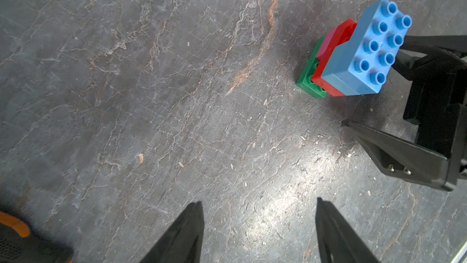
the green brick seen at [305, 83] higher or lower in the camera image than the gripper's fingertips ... higher
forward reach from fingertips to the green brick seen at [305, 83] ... 6 in
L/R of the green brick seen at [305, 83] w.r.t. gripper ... right
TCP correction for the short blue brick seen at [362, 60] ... 3 in to the right, then 2 in up
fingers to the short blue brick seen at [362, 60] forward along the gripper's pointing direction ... 3 in
